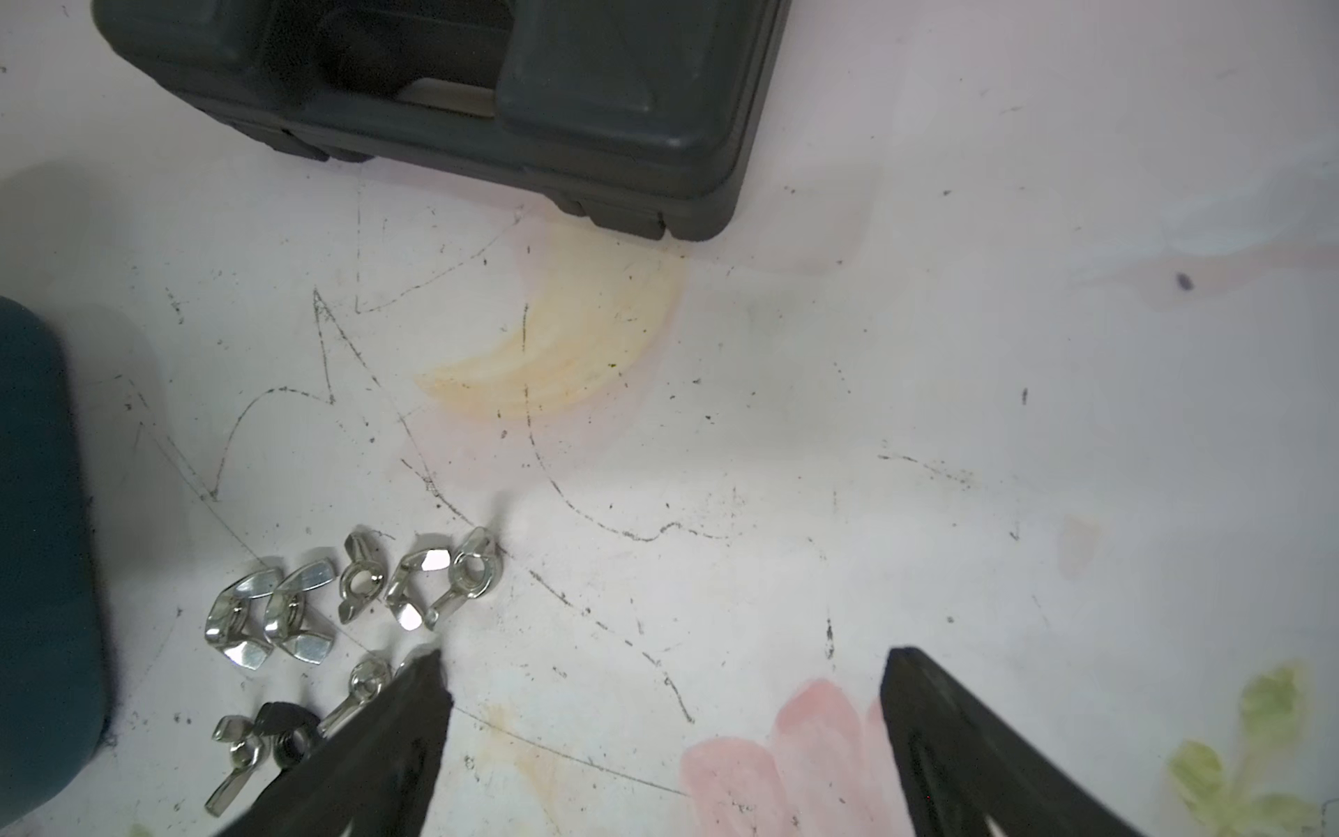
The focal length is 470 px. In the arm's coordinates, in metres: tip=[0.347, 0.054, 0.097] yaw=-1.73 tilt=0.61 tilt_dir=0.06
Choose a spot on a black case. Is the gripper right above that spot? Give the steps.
Black case: at (602, 100)
Going straight down, the gripper lands at: (697, 585)
Error right in the image ~ -0.020 m
Error up in the image ~ 0.131 m
Image right, in the arm's axes = (cos(yaw), sin(yaw)) = (cos(-1.73), sin(-1.73)) = (-0.159, -0.987)
Image up, in the arm's axes = (-sin(yaw), cos(yaw)) = (0.987, -0.159)
Move = error right * image right + error up * image up = -0.020 * (-0.159, -0.987) + 0.131 * (0.987, -0.159) = (0.132, -0.001) m
Goal = tip + move = (0.347, 0.054) + (0.132, -0.001) = (0.479, 0.053) m
Length of the move = sqrt(0.132**2 + (-0.001)**2) = 0.132 m
Lined up (within 0.02 m)? 0.132 >= 0.02, so no
